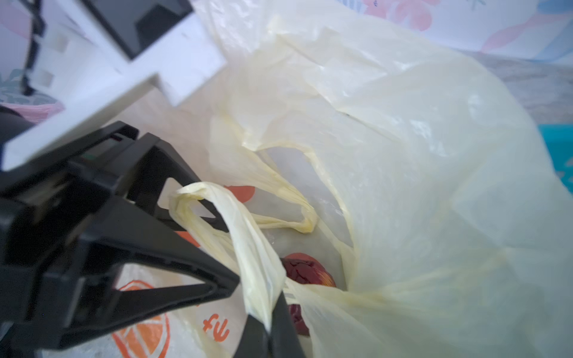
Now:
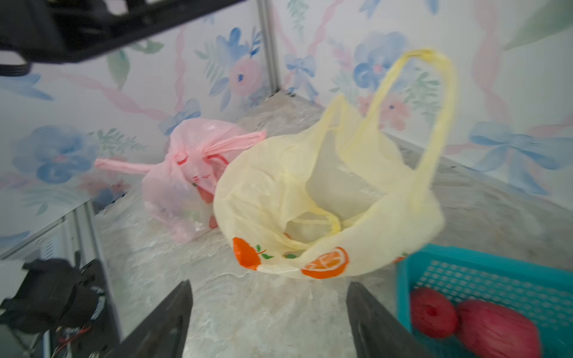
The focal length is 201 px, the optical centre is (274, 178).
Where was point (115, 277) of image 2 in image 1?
hidden
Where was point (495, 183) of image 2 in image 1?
out of view
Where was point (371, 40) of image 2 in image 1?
out of view
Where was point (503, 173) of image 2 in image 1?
out of view
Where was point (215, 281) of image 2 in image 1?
hidden
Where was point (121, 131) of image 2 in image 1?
hidden
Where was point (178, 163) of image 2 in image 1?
hidden
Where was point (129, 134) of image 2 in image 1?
hidden
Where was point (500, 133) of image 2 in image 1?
out of view
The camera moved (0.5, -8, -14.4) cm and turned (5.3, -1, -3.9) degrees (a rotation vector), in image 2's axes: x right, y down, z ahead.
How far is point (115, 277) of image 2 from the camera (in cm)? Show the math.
In image 1: hidden, so can't triangulate
Depth: about 43.3 cm
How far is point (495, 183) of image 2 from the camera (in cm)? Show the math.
In image 1: out of view, so can't triangulate
Depth: about 43.9 cm
